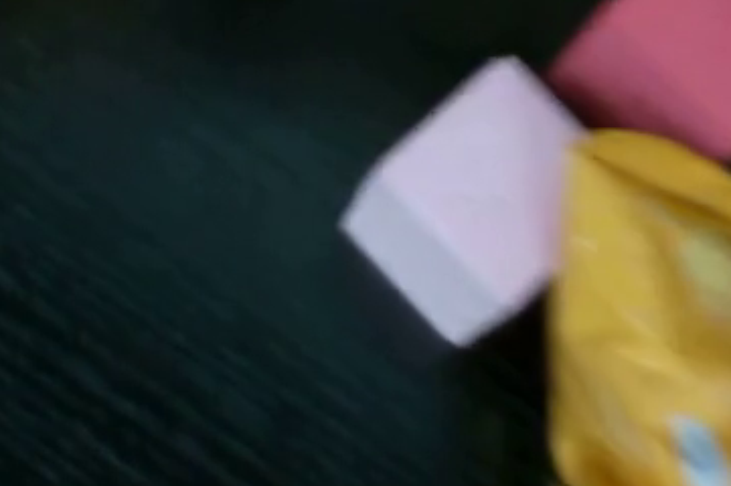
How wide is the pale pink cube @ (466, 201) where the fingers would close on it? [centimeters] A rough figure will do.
5 cm.
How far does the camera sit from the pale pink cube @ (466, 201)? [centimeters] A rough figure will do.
23 cm.
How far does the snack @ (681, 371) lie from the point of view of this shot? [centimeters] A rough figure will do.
22 cm.
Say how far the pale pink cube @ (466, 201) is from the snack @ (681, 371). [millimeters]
50 mm.
